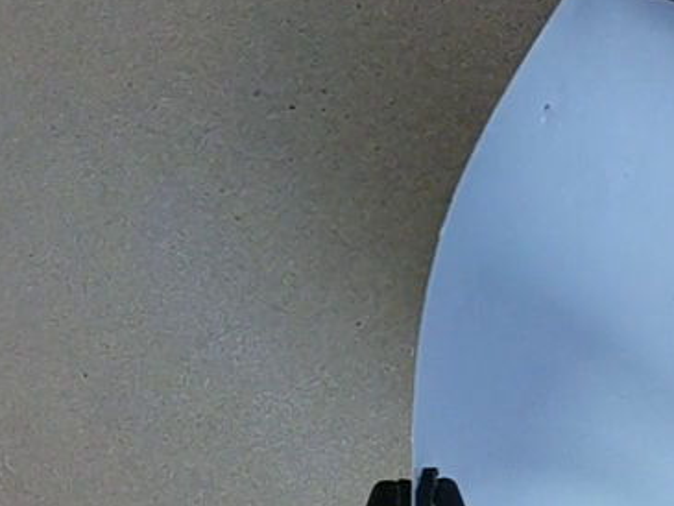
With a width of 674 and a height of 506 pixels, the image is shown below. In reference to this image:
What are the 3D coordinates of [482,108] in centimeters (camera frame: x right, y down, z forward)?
(4.1, -4.1, 17.1)

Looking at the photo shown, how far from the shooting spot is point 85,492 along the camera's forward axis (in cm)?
20.0

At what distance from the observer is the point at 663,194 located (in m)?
0.155

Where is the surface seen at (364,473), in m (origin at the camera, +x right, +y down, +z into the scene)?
(0.007, 0.067, 0.184)

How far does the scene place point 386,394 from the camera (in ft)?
0.595

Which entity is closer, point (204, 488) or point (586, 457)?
point (586, 457)

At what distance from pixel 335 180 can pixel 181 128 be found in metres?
0.050

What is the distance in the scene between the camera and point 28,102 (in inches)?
7.56

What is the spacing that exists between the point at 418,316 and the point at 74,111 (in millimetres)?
125

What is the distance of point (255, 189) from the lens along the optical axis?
18.2 cm

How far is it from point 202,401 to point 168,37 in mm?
112

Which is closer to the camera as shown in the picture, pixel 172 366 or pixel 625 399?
pixel 625 399

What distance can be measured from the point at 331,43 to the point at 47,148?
0.099 meters

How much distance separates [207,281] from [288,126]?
2.04 inches

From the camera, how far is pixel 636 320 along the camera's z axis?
0.160 m

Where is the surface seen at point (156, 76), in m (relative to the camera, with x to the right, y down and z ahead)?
(-0.057, -0.053, 0.185)

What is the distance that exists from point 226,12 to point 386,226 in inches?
3.18

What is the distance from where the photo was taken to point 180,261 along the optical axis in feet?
0.615

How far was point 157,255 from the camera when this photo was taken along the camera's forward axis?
18.9 centimetres

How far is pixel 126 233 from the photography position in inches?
7.47

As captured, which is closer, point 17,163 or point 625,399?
point 625,399
